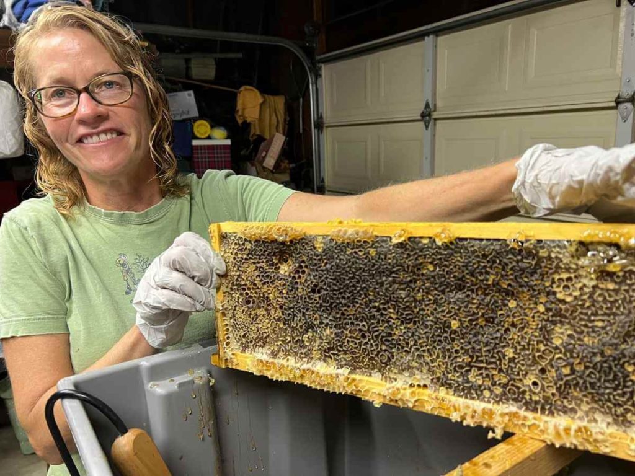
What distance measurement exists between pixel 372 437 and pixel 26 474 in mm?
2339

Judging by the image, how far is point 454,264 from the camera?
67cm

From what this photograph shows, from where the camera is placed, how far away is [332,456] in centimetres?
109

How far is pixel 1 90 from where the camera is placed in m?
2.44

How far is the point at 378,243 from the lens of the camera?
729mm

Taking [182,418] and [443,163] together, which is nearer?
[182,418]

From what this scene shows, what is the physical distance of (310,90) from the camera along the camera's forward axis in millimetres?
4613

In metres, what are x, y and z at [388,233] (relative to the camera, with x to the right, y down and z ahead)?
(0.12, -0.01, 0.72)

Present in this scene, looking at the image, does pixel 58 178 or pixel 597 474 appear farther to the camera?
pixel 58 178

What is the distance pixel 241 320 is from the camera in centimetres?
90

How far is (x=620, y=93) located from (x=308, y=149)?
322cm

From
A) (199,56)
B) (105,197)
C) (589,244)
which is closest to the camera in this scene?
(589,244)

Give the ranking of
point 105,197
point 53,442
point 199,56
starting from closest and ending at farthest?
point 53,442, point 105,197, point 199,56

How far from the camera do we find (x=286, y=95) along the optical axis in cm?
507

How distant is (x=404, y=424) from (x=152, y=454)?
560 millimetres

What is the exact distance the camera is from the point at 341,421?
1103mm

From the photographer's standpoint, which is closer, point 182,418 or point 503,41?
point 182,418

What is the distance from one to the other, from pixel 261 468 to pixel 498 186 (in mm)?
808

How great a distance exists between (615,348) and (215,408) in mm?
733

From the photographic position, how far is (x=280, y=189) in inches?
53.8

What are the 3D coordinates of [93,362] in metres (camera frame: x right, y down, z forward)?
(-0.53, 0.30, 1.03)

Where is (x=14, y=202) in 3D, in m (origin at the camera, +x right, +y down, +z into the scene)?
(-2.12, -0.24, 3.03)

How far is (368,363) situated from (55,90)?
3.30 feet
